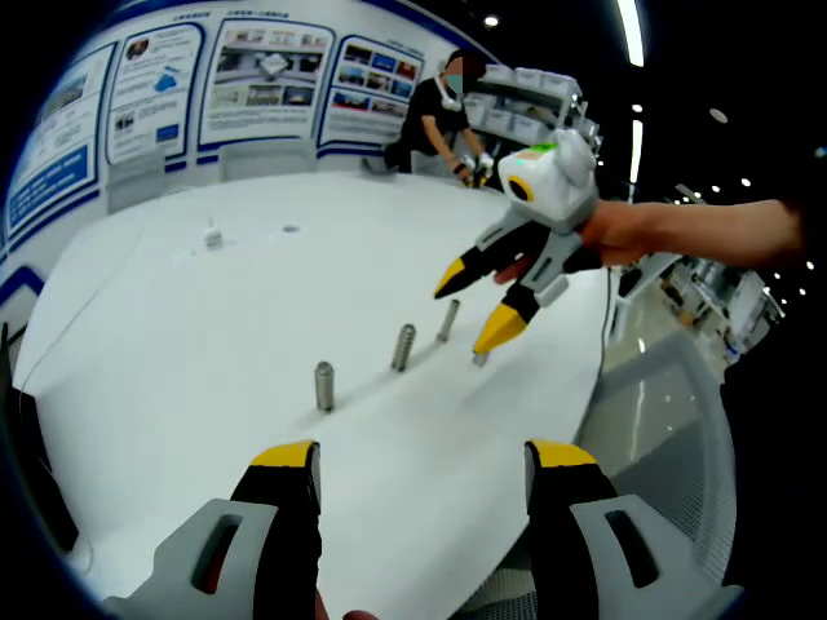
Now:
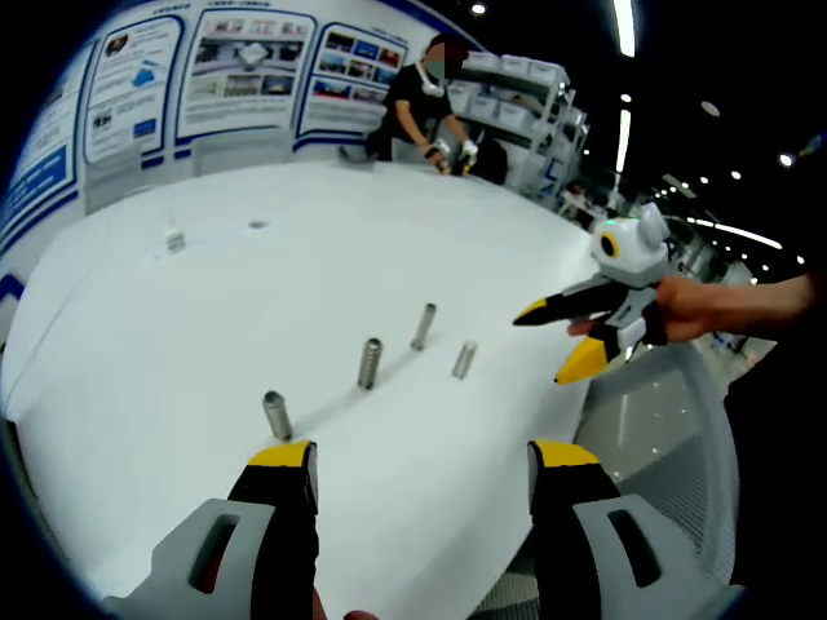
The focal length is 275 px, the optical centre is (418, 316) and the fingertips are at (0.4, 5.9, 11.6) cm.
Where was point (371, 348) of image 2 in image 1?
[407, 331]
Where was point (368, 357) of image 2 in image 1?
[404, 340]
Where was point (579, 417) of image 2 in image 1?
[586, 410]
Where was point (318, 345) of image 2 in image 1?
[355, 333]
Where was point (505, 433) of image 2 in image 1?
[522, 423]
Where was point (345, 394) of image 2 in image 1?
[380, 374]
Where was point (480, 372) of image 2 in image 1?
[498, 363]
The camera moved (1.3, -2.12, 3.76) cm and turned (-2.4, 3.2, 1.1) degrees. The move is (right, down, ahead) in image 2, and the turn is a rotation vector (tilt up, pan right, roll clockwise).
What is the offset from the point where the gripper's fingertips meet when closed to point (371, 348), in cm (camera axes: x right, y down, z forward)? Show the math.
Match in image 1: (407, 331)
Lens distortion: small
Corrected for the turn = (407, 331) rotated by (2.4, -3.2, -1.1) degrees = (392, 320)
Shift in y = 320 - 348 = -28 px
Pixels from centre = 320 - 316 = 4 px
Depth = (focal length * move down - pixels from centre * move ahead) / shift = (275 * (-2.12) - 4 * 3.76) / (-28) = (-583 - 15.04) / (-28) = -598.04 / (-28) = 21.4 cm
Right of the camera = (x - centre x) * depth / focal length = (371 - 418) * 21.4 / 275 = -3.7 cm
Down from the camera = (y - centre y) * depth / focal length = (348 - 316) * 21.4 / 275 = 2.5 cm
Offset = (right, down, depth) - fingertips = (-3.7, 2.5, 21.4) - (0.4, 5.9, 11.6) = (-4.1, -3.4, 9.8) cm
Between the fingers? no
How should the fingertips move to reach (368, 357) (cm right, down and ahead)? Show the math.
Match in image 1: (404, 340)
Lens distortion: small
Corrected for the turn = (404, 340) rotated by (2.4, -3.2, -1.1) degrees = (389, 329)
Shift in y = 329 - 357 = -28 px
Pixels from centre = 329 - 316 = 13 px
Depth = (focal length * move down - pixels from centre * move ahead) / shift = (275 * (-2.12) - 13 * 3.76) / (-28) = (-583 - 48.88) / (-28) = -631.88 / (-28) = 22.6 cm
Right of the camera = (x - centre x) * depth / focal length = (368 - 418) * 22.6 / 275 = -4.1 cm
Down from the camera = (y - centre y) * depth / focal length = (357 - 316) * 22.6 / 275 = 3.4 cm
Offset = (right, down, depth) - fingertips = (-4.1, 3.4, 22.6) - (0.4, 5.9, 11.6) = (-4.5, -2.5, 11.0) cm
Between the fingers? no
